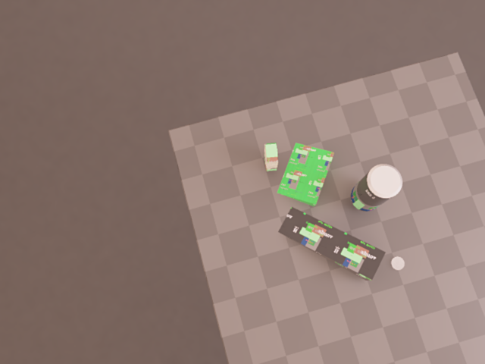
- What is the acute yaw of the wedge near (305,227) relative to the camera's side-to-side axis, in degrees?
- 29 deg
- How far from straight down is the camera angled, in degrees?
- 13 deg
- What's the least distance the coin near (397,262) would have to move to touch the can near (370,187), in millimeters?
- 89 millimeters
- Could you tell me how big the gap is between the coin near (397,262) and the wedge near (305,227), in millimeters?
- 23 millimeters
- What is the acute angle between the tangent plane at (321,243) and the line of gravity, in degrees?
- 76 deg
